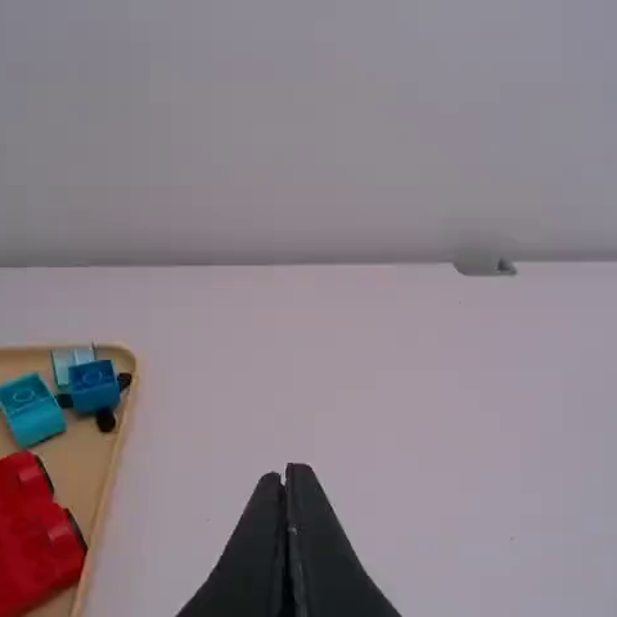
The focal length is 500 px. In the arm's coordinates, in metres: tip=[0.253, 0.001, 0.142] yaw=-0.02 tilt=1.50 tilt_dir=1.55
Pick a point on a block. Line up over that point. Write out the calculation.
Block: at (30, 408)
Spot straight below the gripper: below the image
Offset right in the image ~ -0.173 m
Offset up in the image ~ 0.199 m
Image right, in the arm's axes = (cos(yaw), sin(yaw)) = (cos(-0.02), sin(-0.02)) = (1.000, -0.020)
Image up, in the arm's axes = (-sin(yaw), cos(yaw)) = (0.020, 1.000)
Move = offset right * image right + offset up * image up = -0.173 * (1.000, -0.020) + 0.199 * (0.020, 1.000) = (-0.169, 0.202) m
Target = tip + move = (0.253, 0.001) + (-0.169, 0.202) = (0.084, 0.203) m
Length of the move = sqrt((-0.169)**2 + 0.202**2) = 0.263 m
Lined up before the move (within 0.02 m)? 0.263 >= 0.02, so no
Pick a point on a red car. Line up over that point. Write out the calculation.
Red car: at (12, 545)
Spot straight below the gripper: below the image
Offset right in the image ~ -0.137 m
Offset up in the image ~ 0.093 m
Image right, in the arm's axes = (cos(yaw), sin(yaw)) = (cos(-0.02), sin(-0.02)) = (1.000, -0.020)
Image up, in the arm's axes = (-sin(yaw), cos(yaw)) = (0.020, 1.000)
Move = offset right * image right + offset up * image up = -0.137 * (1.000, -0.020) + 0.093 * (0.020, 1.000) = (-0.135, 0.096) m
Target = tip + move = (0.253, 0.001) + (-0.135, 0.096) = (0.118, 0.097) m
Length of the move = sqrt((-0.135)**2 + 0.096**2) = 0.166 m
Lined up before the move (within 0.02 m)? 0.166 >= 0.02, so no
